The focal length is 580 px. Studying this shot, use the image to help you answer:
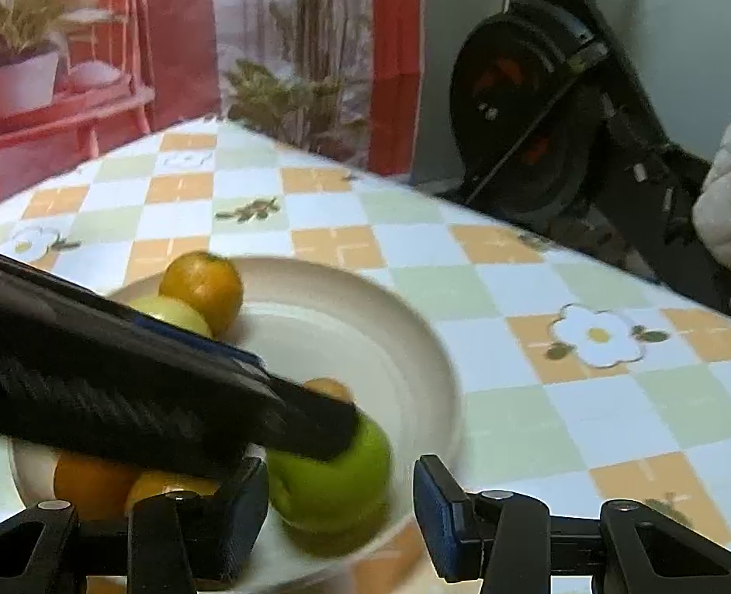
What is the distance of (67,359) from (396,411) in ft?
0.63

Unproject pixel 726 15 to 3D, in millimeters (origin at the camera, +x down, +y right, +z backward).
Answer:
(-588, 744, -920)

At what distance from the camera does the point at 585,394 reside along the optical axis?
0.28 meters

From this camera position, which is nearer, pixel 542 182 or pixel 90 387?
pixel 90 387

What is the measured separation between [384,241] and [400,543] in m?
0.22

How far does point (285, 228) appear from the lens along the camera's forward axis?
0.40m

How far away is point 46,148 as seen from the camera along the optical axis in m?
0.82

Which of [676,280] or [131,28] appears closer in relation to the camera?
[131,28]

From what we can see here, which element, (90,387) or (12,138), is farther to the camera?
(12,138)

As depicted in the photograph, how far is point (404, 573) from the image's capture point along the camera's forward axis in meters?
0.20

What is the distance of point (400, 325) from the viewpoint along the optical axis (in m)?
0.28

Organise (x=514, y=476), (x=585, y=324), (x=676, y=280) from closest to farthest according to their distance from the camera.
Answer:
(x=514, y=476) < (x=585, y=324) < (x=676, y=280)

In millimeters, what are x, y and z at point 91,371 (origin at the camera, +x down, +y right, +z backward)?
(10, -39, -76)

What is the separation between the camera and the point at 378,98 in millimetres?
1051

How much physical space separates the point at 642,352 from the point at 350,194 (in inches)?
9.67

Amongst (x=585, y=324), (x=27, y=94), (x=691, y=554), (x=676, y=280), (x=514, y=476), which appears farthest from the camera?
(x=676, y=280)

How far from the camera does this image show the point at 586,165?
1073 mm

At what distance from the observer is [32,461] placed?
0.21 metres

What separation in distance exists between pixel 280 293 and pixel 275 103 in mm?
756

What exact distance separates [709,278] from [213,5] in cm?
93.3

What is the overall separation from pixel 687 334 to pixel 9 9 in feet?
3.04

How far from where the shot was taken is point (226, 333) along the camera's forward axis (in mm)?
293

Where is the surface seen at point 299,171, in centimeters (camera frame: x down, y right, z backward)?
(-10.7, -5.5, -48.1)
